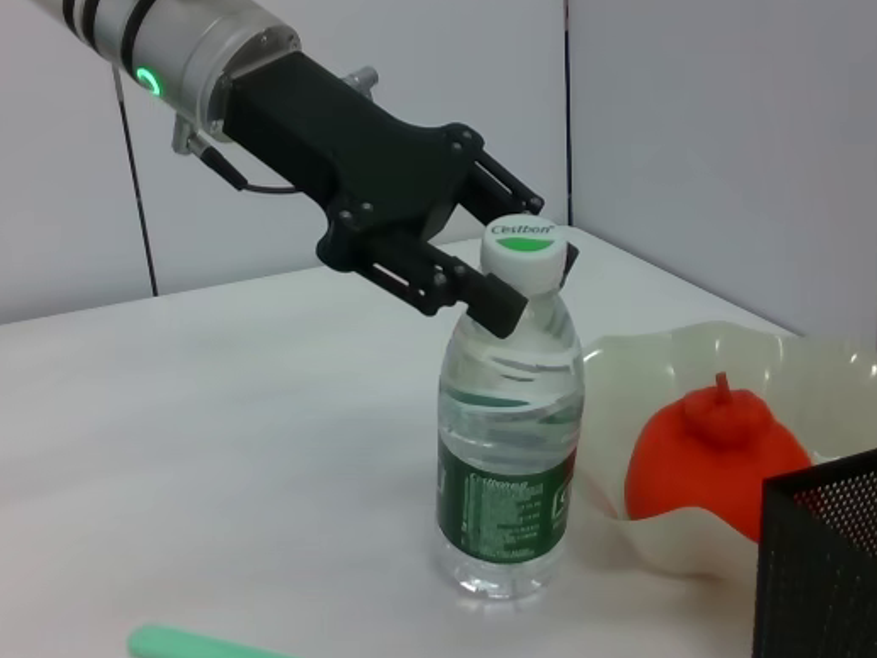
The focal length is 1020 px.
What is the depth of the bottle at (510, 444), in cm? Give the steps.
Real size ≈ 16.8 cm
Edges: (508, 597), (514, 214)
Size in pixels = sqrt((514 - 508)^2 + (597 - 214)^2) = 383 px
Distance = focal length * real size / size in pixels = 1020 * 16.8 / 383 = 44.7 cm
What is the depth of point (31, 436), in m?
0.647
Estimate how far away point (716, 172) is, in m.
0.773
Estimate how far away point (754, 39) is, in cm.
70.7
